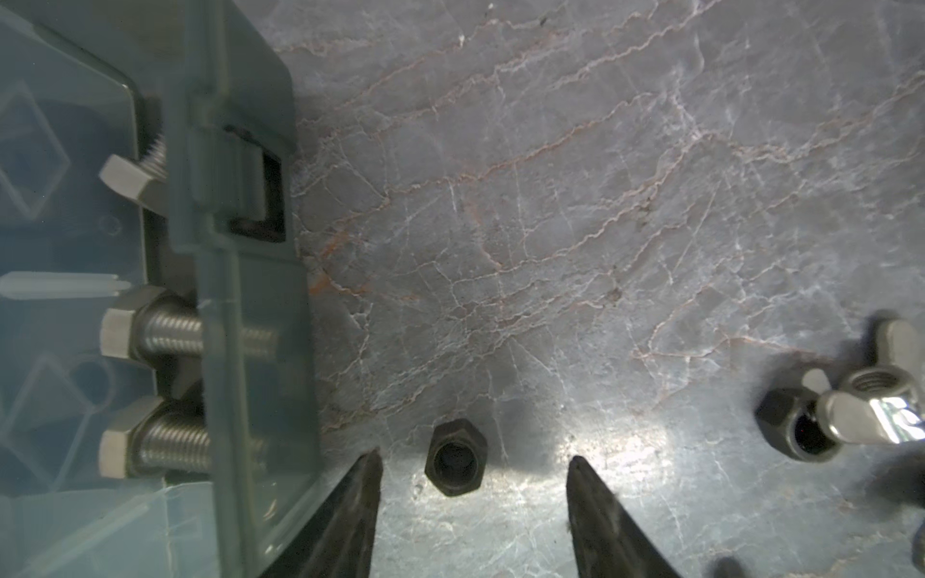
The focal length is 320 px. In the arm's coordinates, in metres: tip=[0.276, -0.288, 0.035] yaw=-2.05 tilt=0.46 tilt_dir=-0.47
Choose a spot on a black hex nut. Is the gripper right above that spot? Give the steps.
Black hex nut: at (455, 465)
Spot straight below the gripper: (470, 438)
Offset right in the picture: about -0.006 m
Offset up in the picture: about -0.011 m
Picture right, in the arm's axes = (cos(yaw), sin(yaw)) = (cos(-2.05), sin(-2.05)) = (-0.461, -0.887)
Picture up, in the arm's axes = (-sin(yaw), cos(yaw)) = (0.887, -0.461)
Move = offset right * picture right + offset up * picture up = -0.006 * (-0.461, -0.887) + (-0.011) * (0.887, -0.461) = (-0.007, 0.010) m
Goal = tip + move = (0.276, -0.288) + (-0.007, 0.010) = (0.269, -0.278) m
Length of the move = sqrt((-0.007)^2 + 0.010^2) = 0.012 m
Lined up (within 0.02 m)? 0.012 < 0.02, so yes
